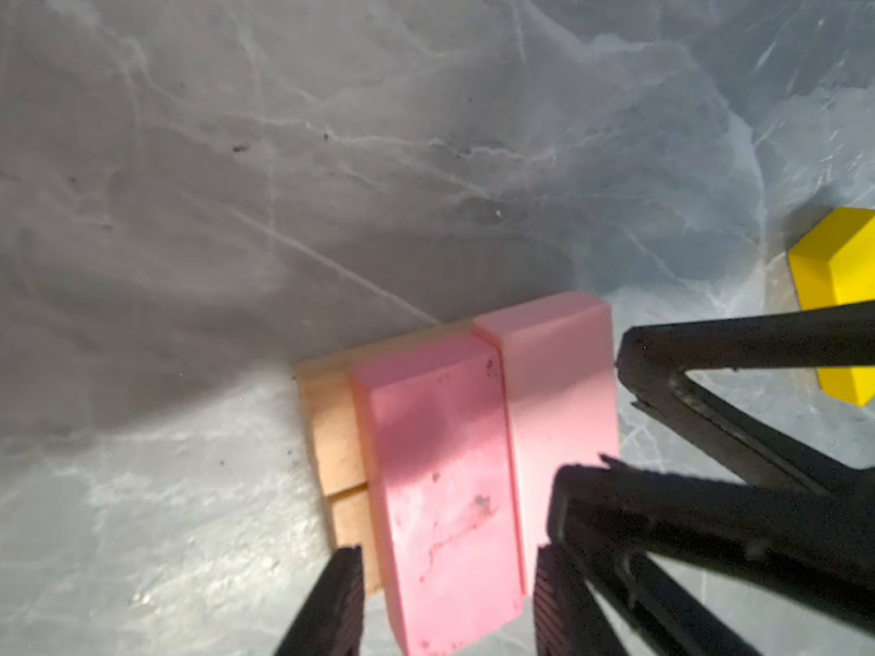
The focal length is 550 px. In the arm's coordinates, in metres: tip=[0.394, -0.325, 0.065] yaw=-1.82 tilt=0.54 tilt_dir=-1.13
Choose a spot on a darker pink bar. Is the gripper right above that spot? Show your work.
Darker pink bar: pixel (440, 489)
Spot straight below the gripper: (405, 521)
Offset right in the picture ≈ 0.007 m
Offset up in the picture ≈ 0.005 m
Picture right, in the arm's axes = (cos(yaw), sin(yaw)) = (cos(-1.82), sin(-1.82)) = (-0.247, -0.969)
Picture up, in the arm's axes = (-sin(yaw), cos(yaw)) = (0.969, -0.247)
Move = offset right × picture right + offset up × picture up = 0.007 × (-0.247, -0.969) + 0.005 × (0.969, -0.247) = (0.003, -0.008) m
New position = tip + move = (0.394, -0.325) + (0.003, -0.008) = (0.397, -0.333) m
Distance to move = √(0.003² + (-0.008)²) = 0.009 m
Lined up (within 0.02 m)? 0.009 < 0.02, so yes
